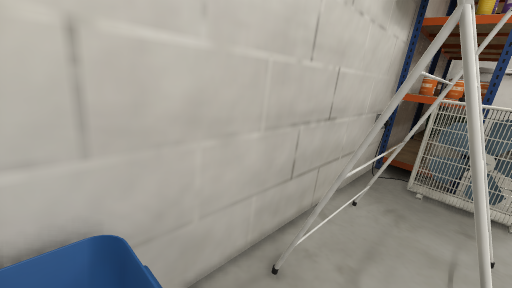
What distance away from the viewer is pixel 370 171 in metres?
1.580

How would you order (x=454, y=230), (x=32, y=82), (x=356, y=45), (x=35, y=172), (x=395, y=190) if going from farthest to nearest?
(x=395, y=190)
(x=454, y=230)
(x=356, y=45)
(x=35, y=172)
(x=32, y=82)

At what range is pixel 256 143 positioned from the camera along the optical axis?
65.8 centimetres

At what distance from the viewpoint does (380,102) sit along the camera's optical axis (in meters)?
1.365

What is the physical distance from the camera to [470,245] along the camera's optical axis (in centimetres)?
92.8

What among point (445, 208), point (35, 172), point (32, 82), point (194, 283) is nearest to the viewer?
point (32, 82)

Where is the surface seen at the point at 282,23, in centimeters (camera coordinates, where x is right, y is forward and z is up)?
(6.7, 59.8, 30.4)

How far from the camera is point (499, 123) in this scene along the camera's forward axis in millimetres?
1064

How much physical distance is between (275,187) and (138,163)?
47.4 centimetres

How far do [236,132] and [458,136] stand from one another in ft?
3.839

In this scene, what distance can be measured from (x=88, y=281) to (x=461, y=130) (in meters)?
1.531

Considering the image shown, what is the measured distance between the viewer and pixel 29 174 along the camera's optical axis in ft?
1.064

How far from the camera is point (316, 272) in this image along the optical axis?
71.6 cm

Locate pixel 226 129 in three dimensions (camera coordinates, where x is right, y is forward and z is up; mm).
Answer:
(-70, 563, 34)

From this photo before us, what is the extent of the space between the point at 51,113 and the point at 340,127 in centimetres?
97.8

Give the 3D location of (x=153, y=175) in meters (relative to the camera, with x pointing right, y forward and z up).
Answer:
(-0.199, 0.459, -0.061)

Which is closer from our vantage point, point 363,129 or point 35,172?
point 35,172

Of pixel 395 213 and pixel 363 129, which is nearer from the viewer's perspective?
pixel 395 213

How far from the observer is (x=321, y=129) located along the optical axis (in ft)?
3.023

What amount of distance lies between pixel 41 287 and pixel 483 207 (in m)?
0.653

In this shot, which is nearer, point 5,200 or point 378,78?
point 5,200

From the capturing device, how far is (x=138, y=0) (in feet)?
1.177

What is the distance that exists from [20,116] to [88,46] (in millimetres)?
124
